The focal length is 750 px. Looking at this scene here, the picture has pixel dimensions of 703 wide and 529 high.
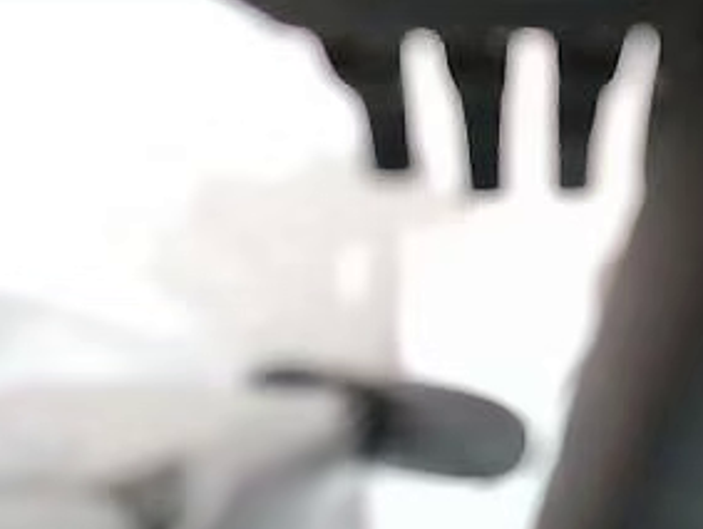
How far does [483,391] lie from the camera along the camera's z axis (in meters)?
0.493

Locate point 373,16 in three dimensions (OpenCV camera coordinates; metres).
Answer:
(0.002, -0.023, 0.071)

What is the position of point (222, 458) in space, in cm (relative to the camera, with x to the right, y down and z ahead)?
(-3.7, 5.9, 24.7)

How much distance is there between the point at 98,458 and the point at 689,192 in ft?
0.621

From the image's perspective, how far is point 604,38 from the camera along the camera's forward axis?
0.215 feet

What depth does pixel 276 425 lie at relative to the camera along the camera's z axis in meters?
0.381

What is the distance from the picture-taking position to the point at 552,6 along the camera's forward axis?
0.060m

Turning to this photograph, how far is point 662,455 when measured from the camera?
6.0 centimetres

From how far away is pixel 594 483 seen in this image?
0.070 m

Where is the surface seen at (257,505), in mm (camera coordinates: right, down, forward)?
(-28, 77, 258)

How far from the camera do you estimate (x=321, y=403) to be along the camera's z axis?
481 mm

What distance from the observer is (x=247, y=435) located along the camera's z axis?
0.297m

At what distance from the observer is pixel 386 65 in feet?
0.427

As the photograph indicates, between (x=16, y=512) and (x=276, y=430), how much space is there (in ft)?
0.637
